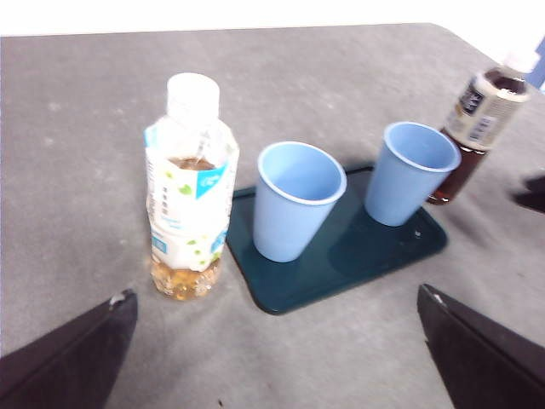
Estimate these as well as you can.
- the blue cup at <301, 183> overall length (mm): 119
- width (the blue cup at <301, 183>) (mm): 73
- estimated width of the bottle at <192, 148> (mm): 60
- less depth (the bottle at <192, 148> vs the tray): bottle
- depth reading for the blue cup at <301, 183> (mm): 404
